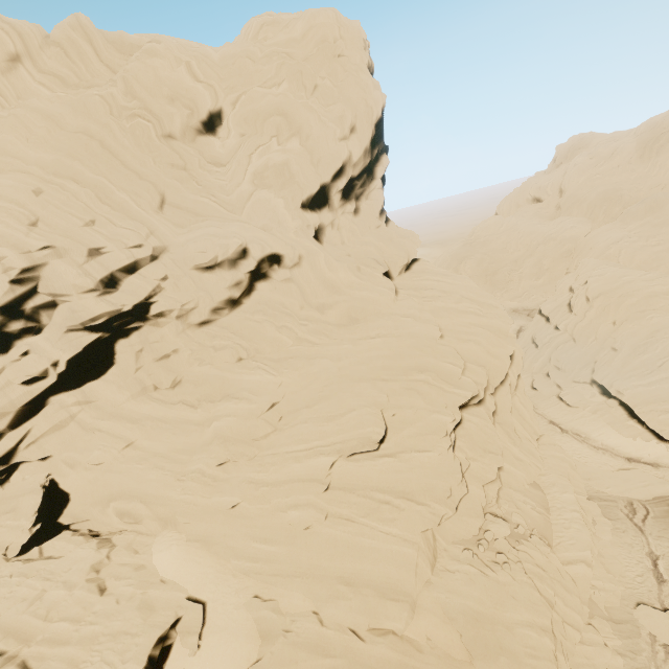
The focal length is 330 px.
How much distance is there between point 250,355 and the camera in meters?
22.2

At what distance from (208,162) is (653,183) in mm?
87072

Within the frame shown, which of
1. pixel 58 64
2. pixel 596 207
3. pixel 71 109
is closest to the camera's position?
pixel 71 109

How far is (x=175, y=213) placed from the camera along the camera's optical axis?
75.2ft

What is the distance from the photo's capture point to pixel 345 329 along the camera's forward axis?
23.6m

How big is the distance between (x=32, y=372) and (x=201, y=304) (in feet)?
29.9

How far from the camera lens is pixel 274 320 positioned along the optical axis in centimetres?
2294

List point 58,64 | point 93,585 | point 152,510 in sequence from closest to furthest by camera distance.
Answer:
point 93,585, point 152,510, point 58,64

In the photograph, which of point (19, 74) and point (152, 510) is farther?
point (19, 74)

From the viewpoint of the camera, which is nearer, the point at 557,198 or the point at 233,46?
the point at 233,46

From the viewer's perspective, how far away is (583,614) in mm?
18297

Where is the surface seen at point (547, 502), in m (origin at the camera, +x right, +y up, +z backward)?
(14.53, -11.46, -22.84)

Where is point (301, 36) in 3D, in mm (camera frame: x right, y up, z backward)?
(-2532, 22946, -25719)

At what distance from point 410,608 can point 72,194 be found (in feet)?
93.0

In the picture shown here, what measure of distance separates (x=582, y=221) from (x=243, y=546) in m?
82.5

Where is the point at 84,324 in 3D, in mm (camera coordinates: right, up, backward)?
(-13484, 535, -18016)

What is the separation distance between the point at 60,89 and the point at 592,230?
85.0 meters

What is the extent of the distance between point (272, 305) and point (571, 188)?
83114 millimetres

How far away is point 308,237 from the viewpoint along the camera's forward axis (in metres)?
24.0

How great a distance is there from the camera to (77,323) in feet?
58.3

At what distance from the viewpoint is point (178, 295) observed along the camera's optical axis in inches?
823

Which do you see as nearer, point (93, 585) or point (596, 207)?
point (93, 585)

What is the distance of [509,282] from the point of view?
72.1m
